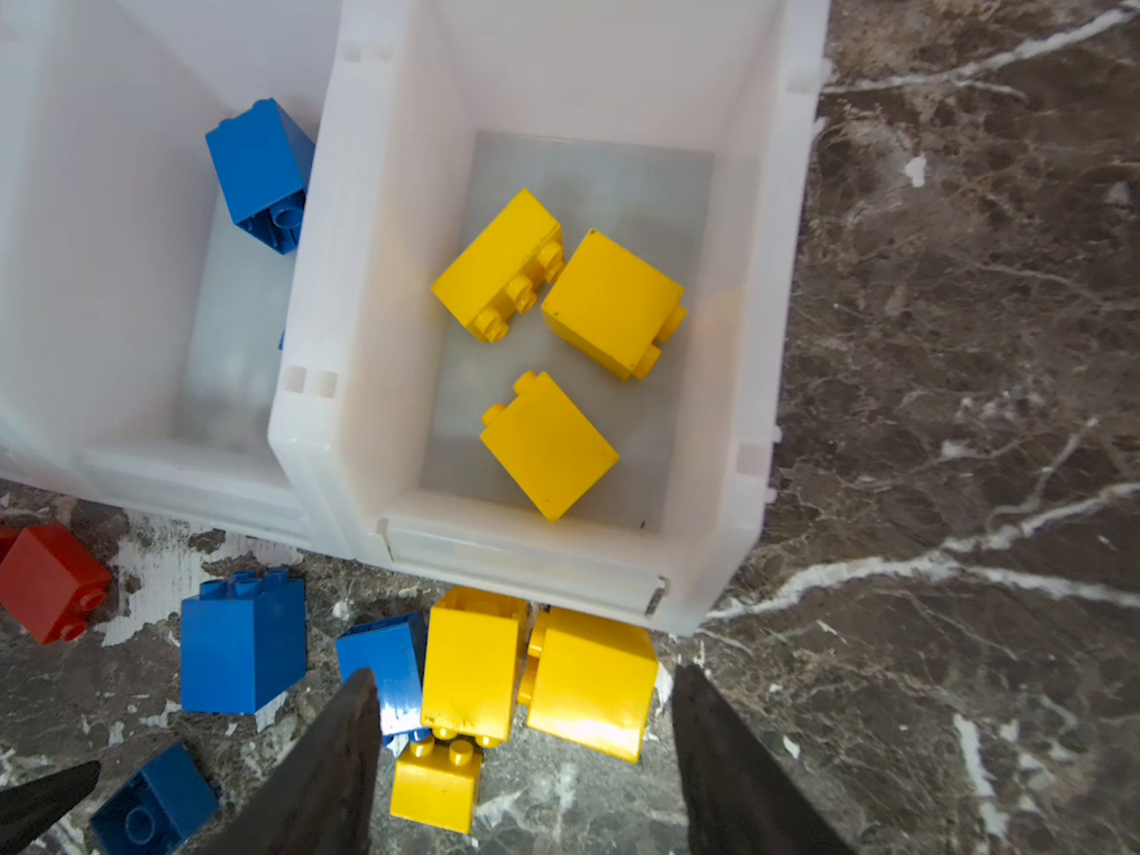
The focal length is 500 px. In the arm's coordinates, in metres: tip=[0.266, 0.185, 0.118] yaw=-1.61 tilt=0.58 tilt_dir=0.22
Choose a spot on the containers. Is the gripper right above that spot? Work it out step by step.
Containers: pixel (532, 552)
Spot straight below the gripper: (553, 594)
Error right in the picture: about -0.006 m
Error up in the picture: about 0.014 m
Picture right, in the arm's axes = (cos(yaw), sin(yaw)) = (cos(-1.61), sin(-1.61)) = (-0.039, -0.999)
Picture up, in the arm's axes = (-sin(yaw), cos(yaw)) = (0.999, -0.039)
Move = error right * picture right + error up * picture up = -0.006 * (-0.039, -0.999) + 0.014 * (0.999, -0.039) = (0.014, 0.005) m
Goal = tip + move = (0.266, 0.185) + (0.014, 0.005) = (0.280, 0.190) m
Distance to move = sqrt(0.014^2 + 0.005^2) = 0.015 m
Lined up (within 0.02 m)? 0.015 < 0.02, so yes
